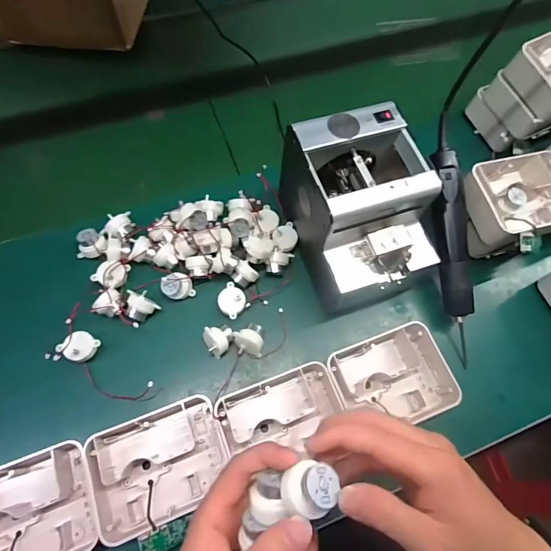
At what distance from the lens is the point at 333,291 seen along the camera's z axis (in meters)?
0.416

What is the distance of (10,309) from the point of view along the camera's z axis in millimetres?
580

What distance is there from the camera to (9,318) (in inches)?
22.79

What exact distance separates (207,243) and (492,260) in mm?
404

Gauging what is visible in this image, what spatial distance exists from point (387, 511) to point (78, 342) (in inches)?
13.58

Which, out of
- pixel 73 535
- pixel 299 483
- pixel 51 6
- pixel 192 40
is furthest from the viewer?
pixel 192 40

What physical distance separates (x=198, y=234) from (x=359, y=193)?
0.196m

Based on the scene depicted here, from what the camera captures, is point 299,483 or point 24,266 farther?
point 24,266

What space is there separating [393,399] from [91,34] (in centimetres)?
70.1

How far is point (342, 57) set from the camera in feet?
2.691

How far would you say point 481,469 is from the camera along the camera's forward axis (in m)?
0.935

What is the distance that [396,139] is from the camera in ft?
1.376

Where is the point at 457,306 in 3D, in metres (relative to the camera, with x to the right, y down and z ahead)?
(0.217, 0.037, 0.447)

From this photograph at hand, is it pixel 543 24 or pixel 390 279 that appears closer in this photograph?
pixel 390 279

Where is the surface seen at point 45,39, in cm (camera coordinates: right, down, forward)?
(-38.5, -39.5, 62.9)

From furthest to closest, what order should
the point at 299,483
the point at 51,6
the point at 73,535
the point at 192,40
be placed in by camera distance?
the point at 192,40 → the point at 51,6 → the point at 73,535 → the point at 299,483

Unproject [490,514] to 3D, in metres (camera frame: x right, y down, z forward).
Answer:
(0.127, 0.141, 0.222)

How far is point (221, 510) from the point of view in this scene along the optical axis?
25.0cm

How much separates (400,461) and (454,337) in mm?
278

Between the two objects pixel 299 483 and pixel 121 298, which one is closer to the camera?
pixel 299 483

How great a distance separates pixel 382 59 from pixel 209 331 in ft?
2.357

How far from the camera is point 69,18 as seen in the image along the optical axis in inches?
22.89

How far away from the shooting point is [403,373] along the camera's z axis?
44.2cm
